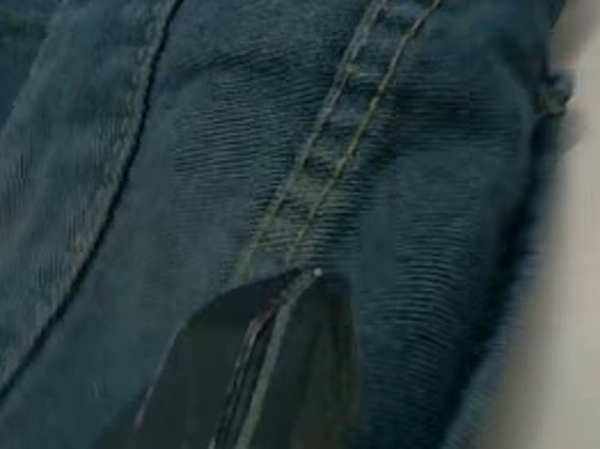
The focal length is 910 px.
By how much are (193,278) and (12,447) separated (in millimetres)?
35

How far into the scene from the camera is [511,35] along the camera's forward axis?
0.16 meters

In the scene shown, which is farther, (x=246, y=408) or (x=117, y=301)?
(x=117, y=301)

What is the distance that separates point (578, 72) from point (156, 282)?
0.286ft

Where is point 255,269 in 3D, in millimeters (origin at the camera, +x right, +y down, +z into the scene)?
(-7, 7, 141)

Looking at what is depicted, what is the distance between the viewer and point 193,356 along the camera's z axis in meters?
0.07

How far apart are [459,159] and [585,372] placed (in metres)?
0.04

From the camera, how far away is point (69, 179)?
171mm

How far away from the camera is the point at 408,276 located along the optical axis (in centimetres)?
13.3

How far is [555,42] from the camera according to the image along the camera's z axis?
178 millimetres

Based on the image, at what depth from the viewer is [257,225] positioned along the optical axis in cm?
14.7

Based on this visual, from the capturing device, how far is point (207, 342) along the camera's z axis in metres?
0.07

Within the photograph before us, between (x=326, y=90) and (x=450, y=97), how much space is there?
0.02 metres

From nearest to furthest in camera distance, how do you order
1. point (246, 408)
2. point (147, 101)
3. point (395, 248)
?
point (246, 408), point (395, 248), point (147, 101)

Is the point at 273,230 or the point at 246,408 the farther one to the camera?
the point at 273,230

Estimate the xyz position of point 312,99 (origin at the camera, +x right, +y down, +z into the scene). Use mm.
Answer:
(2, -21, 159)

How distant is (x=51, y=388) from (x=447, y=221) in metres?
0.06

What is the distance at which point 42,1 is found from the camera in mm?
240

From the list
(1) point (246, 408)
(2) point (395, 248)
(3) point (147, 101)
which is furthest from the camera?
(3) point (147, 101)

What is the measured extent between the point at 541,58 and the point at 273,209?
0.06 metres

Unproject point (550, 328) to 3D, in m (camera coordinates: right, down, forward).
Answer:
(0.038, 0.016, 0.134)

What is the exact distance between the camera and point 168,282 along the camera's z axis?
0.479 ft
